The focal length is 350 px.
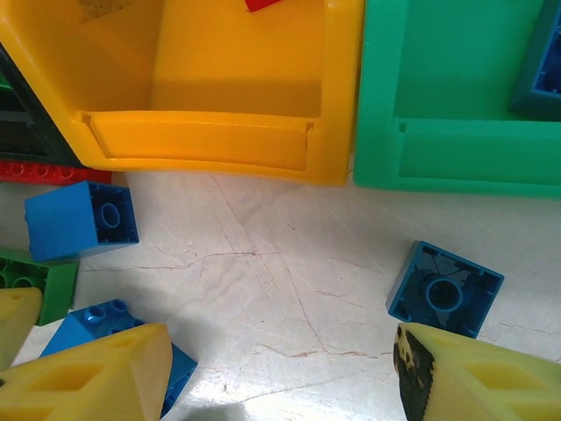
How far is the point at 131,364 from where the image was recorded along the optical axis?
0.07 m

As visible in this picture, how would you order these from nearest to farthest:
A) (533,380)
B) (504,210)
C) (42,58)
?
1. (533,380)
2. (42,58)
3. (504,210)

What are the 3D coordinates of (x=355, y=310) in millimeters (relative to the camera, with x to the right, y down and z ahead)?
(37, 46, 160)

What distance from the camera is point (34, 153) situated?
0.534 feet

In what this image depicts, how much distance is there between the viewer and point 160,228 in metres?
0.19

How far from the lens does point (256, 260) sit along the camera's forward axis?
0.565 ft

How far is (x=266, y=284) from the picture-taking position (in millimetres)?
170

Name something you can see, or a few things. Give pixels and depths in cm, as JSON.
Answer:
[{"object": "blue lego", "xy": [445, 289], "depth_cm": 13.9}]

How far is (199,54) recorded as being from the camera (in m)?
0.18

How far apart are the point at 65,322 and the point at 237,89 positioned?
0.458ft

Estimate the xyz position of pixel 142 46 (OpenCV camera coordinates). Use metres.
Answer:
(-0.069, -0.085, 0.176)

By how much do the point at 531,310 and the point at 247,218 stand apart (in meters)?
0.13

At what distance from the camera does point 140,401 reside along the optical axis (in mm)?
75

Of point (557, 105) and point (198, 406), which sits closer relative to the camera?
point (557, 105)

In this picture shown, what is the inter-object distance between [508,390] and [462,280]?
9.2 cm

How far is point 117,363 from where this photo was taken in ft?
0.23

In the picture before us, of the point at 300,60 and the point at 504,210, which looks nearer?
the point at 504,210

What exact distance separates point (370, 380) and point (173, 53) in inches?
7.57
